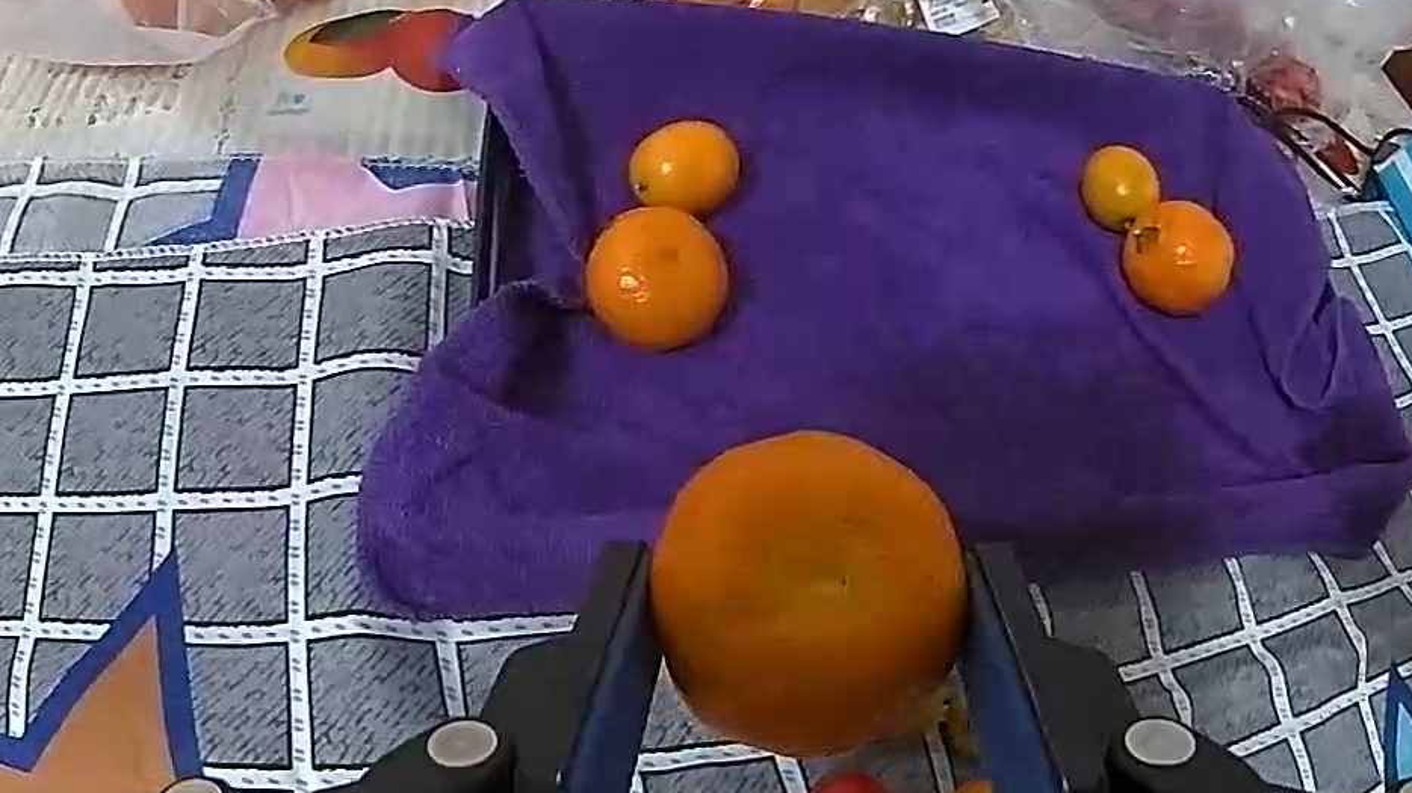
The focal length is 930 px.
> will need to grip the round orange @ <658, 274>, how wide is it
roughly 4.1 cm
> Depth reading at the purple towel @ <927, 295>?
Close to 31.9 cm.
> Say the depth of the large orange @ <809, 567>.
10.4 cm or so.
